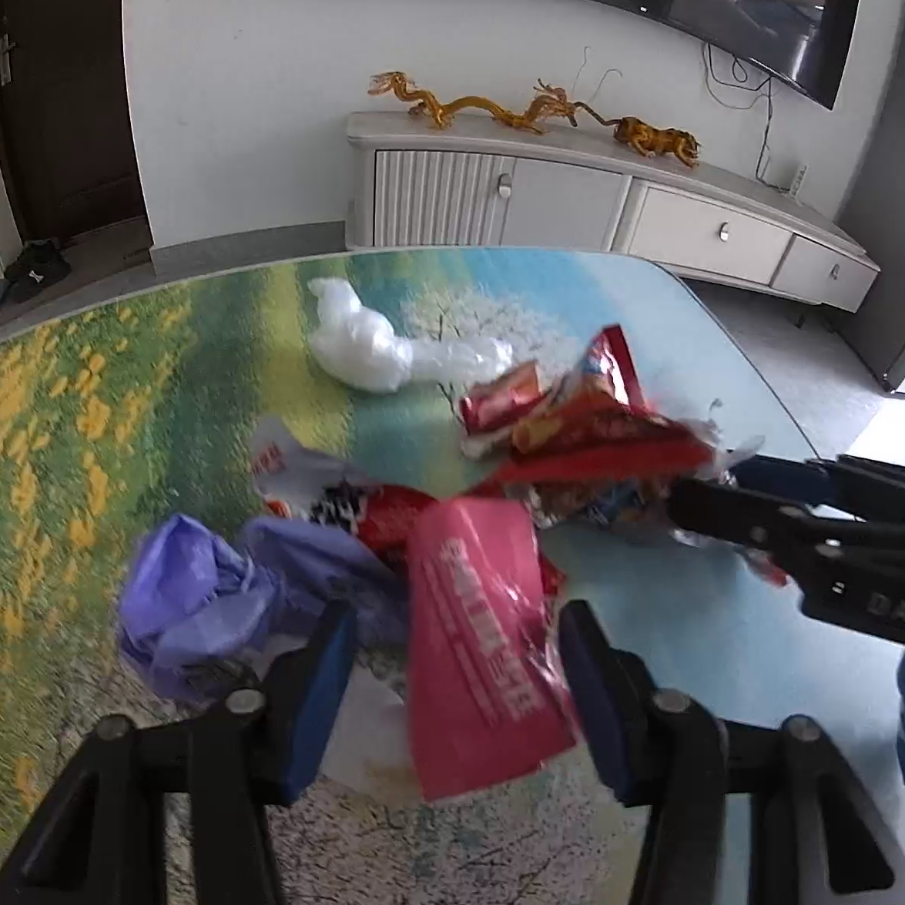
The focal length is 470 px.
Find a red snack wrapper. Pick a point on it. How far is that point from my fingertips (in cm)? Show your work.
Where the fingertips would meet: pixel (458, 608), depth ≈ 13.1 cm
Red snack wrapper: pixel (488, 702), depth ≈ 9.7 cm
Ahead = object depth - fingertip depth = 9.7 - 13.1 = -3.4 cm
Right of the fingertips ≈ 0.7 cm
Down from the fingertips ≈ 1.3 cm
Straight-line distance = √(ahead² + right² + down²) = √((-3.4)² + 0.7² + 1.3²) = 3.7 cm
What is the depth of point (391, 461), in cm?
19.1
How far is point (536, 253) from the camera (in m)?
0.313
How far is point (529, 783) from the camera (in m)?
0.125
